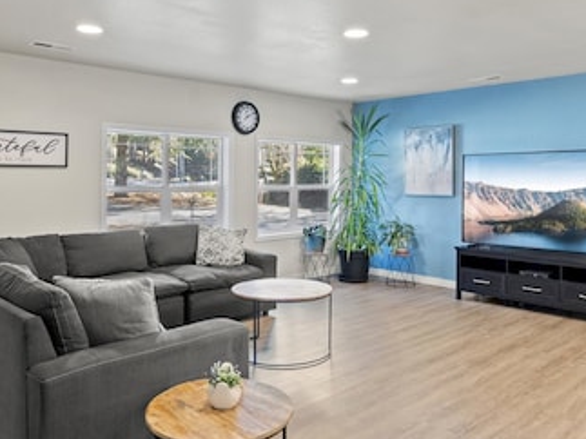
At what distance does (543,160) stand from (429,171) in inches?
54.9

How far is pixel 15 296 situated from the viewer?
7.92 ft

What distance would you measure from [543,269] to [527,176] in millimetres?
1001

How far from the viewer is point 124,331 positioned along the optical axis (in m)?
2.50

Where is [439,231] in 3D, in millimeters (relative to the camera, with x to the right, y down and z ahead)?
(1791, 131, 6889)

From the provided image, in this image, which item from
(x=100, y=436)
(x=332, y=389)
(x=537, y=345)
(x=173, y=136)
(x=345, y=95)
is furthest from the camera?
(x=345, y=95)

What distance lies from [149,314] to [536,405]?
2.33 metres

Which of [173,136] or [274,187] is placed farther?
[274,187]

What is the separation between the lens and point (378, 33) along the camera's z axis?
13.1ft

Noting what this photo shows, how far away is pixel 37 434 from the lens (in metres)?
2.09

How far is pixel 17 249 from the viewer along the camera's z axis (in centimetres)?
431

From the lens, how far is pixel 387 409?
3281 millimetres

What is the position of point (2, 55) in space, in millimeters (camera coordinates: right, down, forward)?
(-2453, -1387, 4493)

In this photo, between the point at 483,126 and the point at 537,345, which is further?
the point at 483,126

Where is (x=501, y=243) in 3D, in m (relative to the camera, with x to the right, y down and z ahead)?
(2.29, 0.26, 6.22)

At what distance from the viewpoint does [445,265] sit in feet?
22.5

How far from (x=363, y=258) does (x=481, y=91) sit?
2.44 metres

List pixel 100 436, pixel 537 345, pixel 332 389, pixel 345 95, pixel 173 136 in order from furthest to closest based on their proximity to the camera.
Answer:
pixel 345 95
pixel 173 136
pixel 537 345
pixel 332 389
pixel 100 436

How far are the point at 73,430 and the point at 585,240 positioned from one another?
201 inches

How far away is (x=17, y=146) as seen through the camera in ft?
15.2

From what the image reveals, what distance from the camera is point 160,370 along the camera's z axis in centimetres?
241

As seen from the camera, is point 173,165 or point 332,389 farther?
point 173,165

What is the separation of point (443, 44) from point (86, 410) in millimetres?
3645
